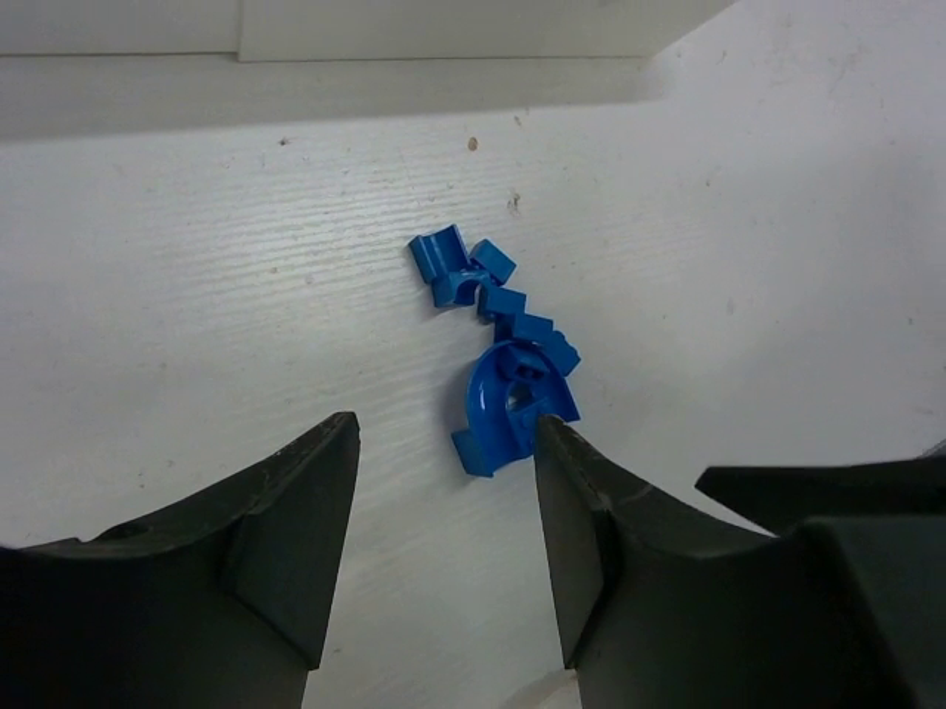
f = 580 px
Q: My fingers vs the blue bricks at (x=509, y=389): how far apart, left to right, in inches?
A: right by 0.7 inches
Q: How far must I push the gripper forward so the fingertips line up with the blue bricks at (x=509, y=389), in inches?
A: 1.4 inches
